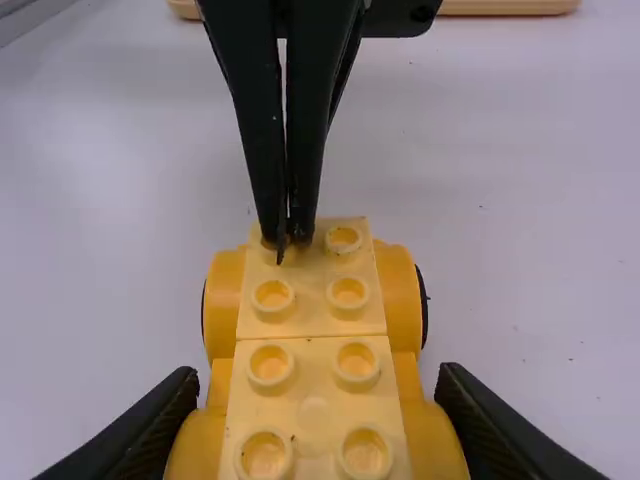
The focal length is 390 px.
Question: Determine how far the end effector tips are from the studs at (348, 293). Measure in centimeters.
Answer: 2.5 centimeters.

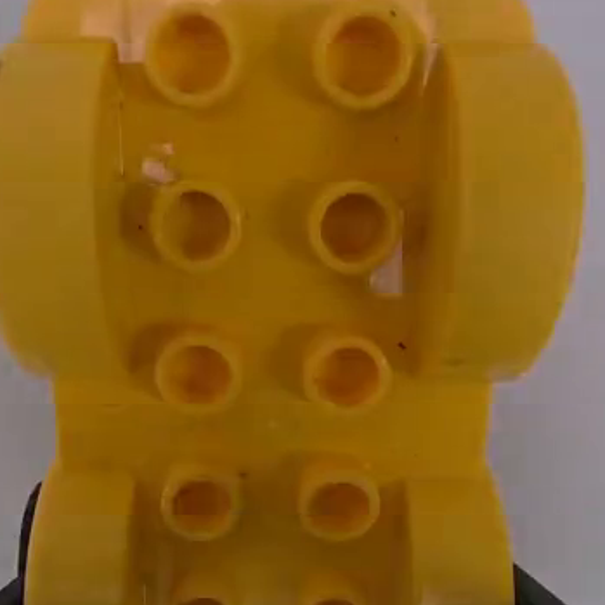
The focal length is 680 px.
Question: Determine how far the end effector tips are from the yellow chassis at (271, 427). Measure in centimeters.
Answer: 3.0 centimeters.

